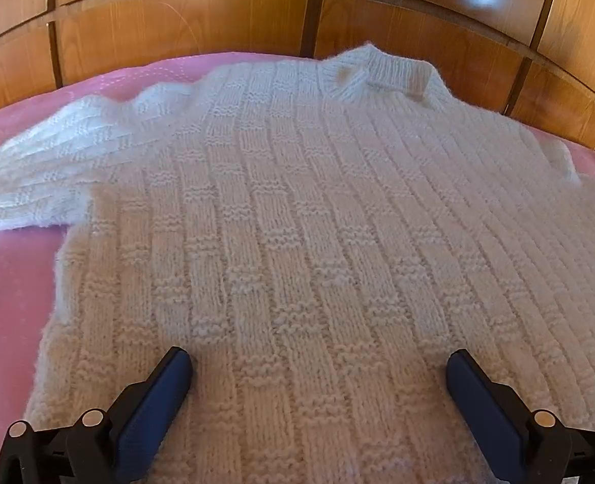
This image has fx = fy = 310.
Would point (x=473, y=118) be more than 0.13 metres from the camera in this shot? (yes/no) Answer: yes
Of point (x=231, y=293) and point (x=439, y=63), which one is farther from the camera? Answer: point (x=439, y=63)
Estimate the camera's range to point (x=252, y=25). (in m) Number only. Answer: 0.337
